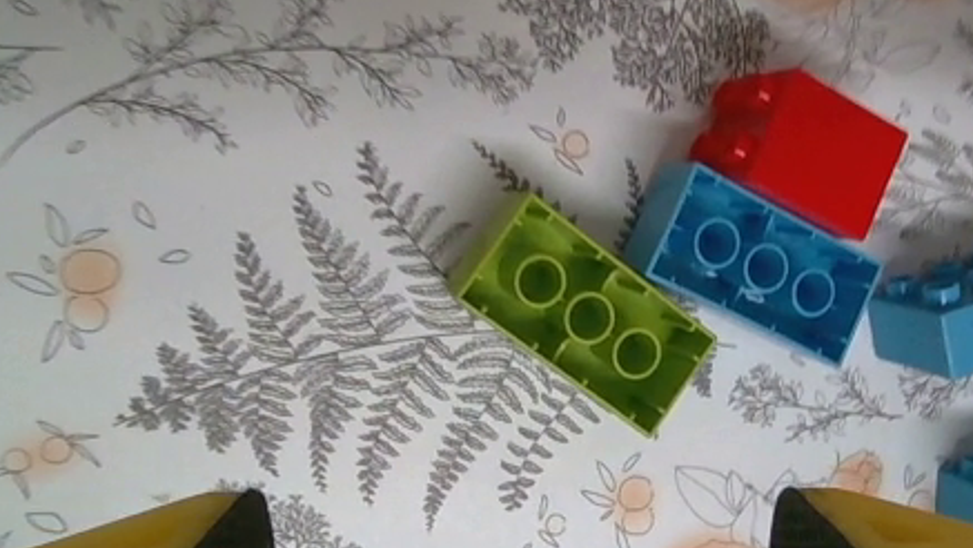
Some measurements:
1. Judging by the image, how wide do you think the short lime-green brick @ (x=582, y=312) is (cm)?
3.0 cm.
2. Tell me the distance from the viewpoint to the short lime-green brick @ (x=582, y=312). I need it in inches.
8.8 in.
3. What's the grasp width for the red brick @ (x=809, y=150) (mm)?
33 mm.
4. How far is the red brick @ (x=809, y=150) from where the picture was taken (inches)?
8.6 in.
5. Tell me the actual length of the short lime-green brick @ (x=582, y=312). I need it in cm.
6.5 cm.
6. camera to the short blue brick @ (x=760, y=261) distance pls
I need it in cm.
23.3 cm.
